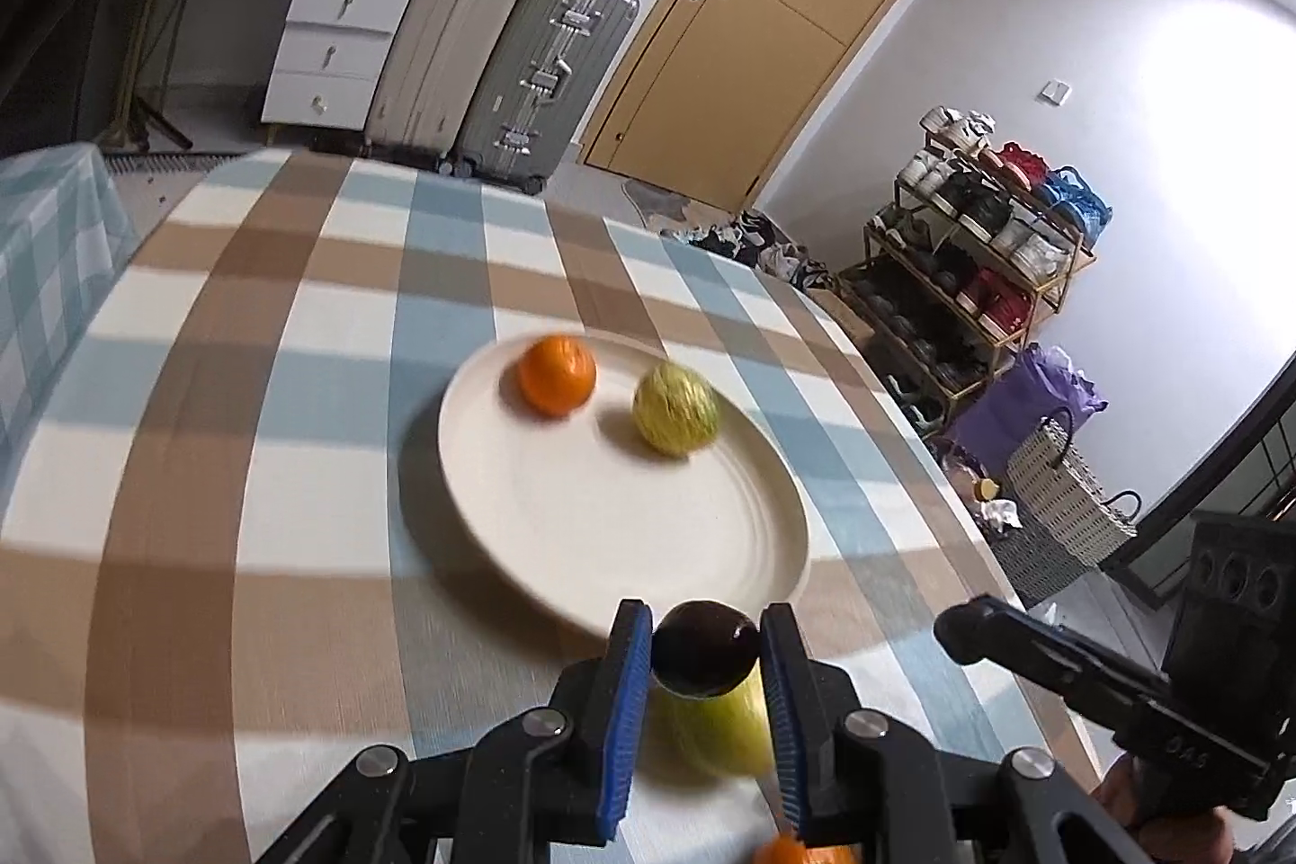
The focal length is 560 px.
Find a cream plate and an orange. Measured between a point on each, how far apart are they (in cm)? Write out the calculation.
Cream plate: pixel (586, 517), depth: about 26.2 cm
Orange: pixel (557, 367), depth: about 27.2 cm
Difference across the image: about 7.7 cm
Depth difference = 27.2 - 26.2 = 1.0 cm
Distance = sqrt(difference across the image^2 + depth difference^2) = sqrt(7.7^2 + 1.0^2) = 7.8 cm
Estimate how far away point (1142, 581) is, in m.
1.936
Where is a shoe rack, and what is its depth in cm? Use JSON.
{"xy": [996, 347], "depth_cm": 149.3}
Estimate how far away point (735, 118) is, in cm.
220.6
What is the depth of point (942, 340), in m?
1.712
